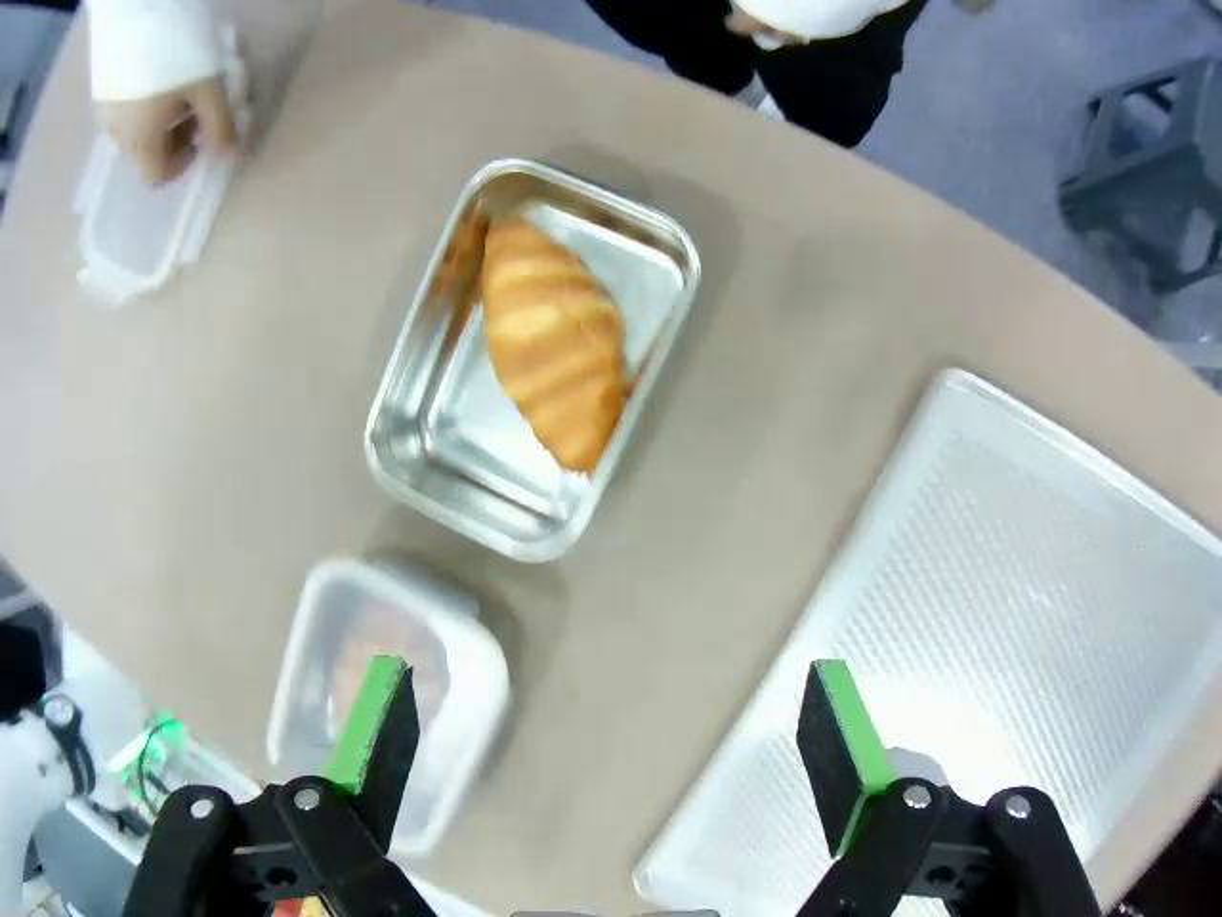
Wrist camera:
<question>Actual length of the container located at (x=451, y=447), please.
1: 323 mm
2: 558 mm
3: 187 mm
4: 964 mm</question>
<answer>3</answer>
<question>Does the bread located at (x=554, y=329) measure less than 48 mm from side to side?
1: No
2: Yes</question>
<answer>1</answer>
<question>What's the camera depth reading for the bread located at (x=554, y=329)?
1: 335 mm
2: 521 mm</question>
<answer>1</answer>
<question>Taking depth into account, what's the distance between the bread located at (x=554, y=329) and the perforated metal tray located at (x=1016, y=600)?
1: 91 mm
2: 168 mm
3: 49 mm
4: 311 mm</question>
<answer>4</answer>
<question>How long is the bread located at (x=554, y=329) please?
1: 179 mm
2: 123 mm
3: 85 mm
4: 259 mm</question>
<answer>2</answer>
